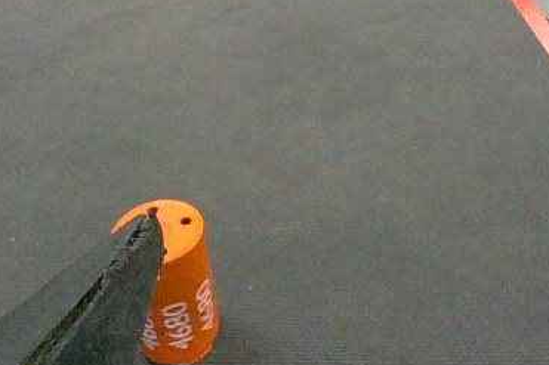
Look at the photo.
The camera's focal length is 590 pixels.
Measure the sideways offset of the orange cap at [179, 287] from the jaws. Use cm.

Left: 8.4 centimetres

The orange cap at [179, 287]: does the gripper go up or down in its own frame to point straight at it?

Down

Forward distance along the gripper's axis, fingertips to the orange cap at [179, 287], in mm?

121 millimetres

